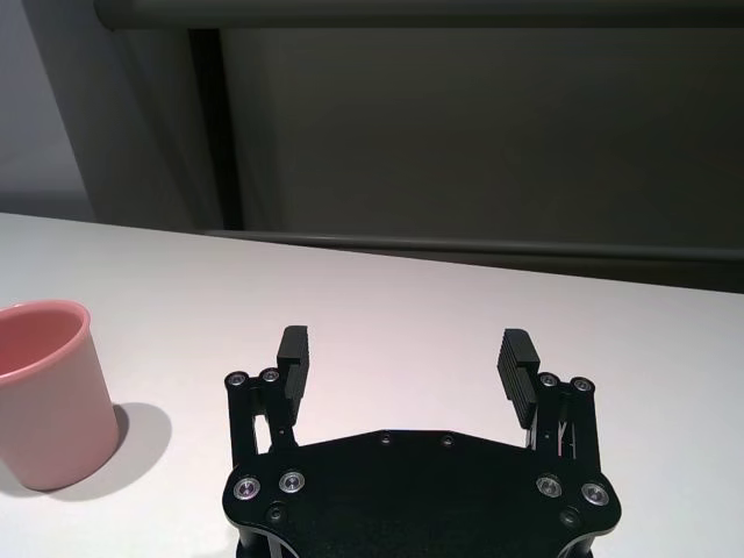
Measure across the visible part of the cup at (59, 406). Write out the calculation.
Real size ≈ 9.9 cm
Edge pixels: (59, 300), (59, 487)
Size in pixels = 487 − 300 = 187 px
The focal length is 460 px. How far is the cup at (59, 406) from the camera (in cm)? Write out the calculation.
Distance from the camera = focal length × real size / size in pixels = 460 × 9.9 / 187 = 24.4 cm
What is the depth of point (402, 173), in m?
0.903
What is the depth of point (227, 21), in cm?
61.1
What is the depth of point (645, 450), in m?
0.266
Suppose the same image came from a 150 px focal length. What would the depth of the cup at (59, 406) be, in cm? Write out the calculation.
Distance from the camera = focal length × real size / size in pixels = 150 × 9.9 / 187 = 7.9 cm
